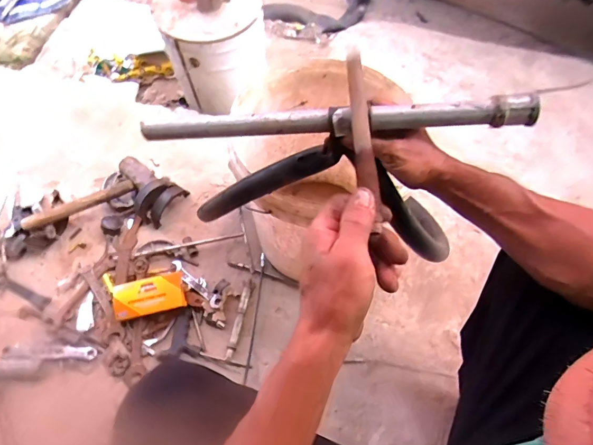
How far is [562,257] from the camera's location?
404 millimetres

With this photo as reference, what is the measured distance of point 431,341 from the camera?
79.1cm

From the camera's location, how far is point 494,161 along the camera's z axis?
3.375 feet

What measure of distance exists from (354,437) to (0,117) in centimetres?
126.4

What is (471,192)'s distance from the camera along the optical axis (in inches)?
17.17

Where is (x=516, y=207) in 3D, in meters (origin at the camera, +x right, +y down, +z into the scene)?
(0.241, -0.017, 0.421)

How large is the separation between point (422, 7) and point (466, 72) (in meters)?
0.451

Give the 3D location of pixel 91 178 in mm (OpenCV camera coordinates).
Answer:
(-536, -114, 976)

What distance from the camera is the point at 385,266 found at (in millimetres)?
328

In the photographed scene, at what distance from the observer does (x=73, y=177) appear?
985 millimetres

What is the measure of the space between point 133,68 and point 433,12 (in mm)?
1272

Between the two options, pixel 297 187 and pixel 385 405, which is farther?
pixel 385 405

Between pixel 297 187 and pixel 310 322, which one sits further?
pixel 297 187

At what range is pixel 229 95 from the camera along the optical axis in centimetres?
112.4

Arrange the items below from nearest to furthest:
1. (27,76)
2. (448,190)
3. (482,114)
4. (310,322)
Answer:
(310,322), (482,114), (448,190), (27,76)

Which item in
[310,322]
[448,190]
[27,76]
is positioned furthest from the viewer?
[27,76]

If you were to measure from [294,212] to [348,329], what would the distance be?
0.272 m

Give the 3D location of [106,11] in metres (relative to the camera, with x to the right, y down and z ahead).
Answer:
(-0.807, -0.895, 1.565)

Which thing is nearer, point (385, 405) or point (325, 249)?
point (325, 249)

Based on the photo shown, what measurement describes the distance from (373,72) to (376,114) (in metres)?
0.268

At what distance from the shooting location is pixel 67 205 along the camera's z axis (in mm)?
851

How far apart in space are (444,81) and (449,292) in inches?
30.17

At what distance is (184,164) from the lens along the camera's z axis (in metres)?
1.004
